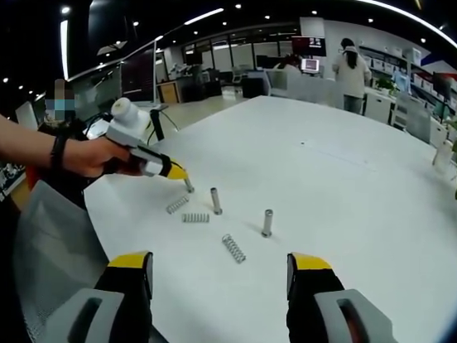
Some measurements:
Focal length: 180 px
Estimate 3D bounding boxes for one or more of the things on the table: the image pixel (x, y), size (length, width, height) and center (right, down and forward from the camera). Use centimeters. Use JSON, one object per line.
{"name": "metal bolt", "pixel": [266, 232], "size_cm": [1.4, 1.1, 5.6], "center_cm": [6.2, 8.4, 26.3]}

